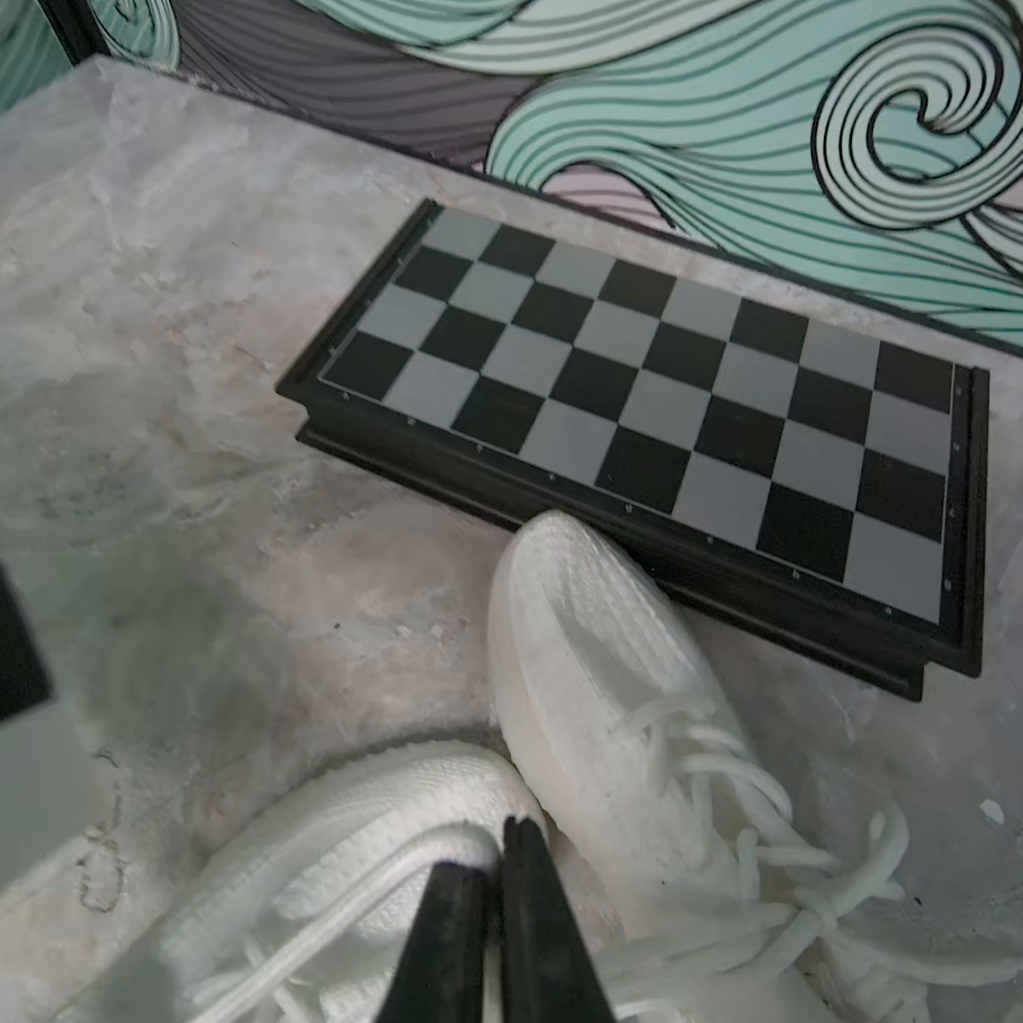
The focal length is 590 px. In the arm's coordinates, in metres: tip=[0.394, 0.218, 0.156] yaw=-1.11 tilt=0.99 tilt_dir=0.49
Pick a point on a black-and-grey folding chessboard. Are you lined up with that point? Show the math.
Black-and-grey folding chessboard: pixel (521, 372)
Where the gripper would land, going straight down: (483, 851)
Offset right in the image ≈ 0.014 m
Offset up in the image ≈ 0.201 m
Image right, in the arm's axes = (cos(yaw), sin(yaw)) = (cos(-1.11), sin(-1.11)) = (0.445, -0.896)
Image up, in the arm's axes = (-sin(yaw), cos(yaw)) = (0.896, 0.445)
Move = offset right × image right + offset up × image up = 0.014 × (0.445, -0.896) + 0.201 × (0.896, 0.445) = (0.186, 0.077) m
New position = tip + move = (0.394, 0.218) + (0.186, 0.077) = (0.580, 0.295) m
Distance to move = √(0.186² + 0.077²) = 0.201 m
Lined up (within 0.02 m)? 0.201 ≥ 0.02, so no
